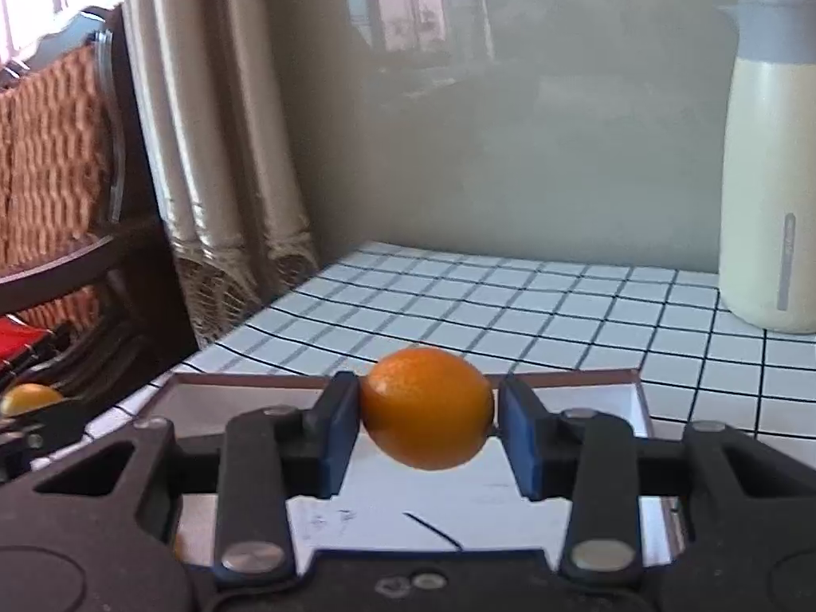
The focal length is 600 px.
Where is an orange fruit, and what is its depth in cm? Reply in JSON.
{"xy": [425, 401], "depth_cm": 12.8}
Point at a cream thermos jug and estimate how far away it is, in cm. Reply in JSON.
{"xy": [796, 138], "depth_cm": 36.6}
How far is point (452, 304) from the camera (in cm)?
55.7
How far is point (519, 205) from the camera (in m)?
0.636
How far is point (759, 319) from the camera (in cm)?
42.5
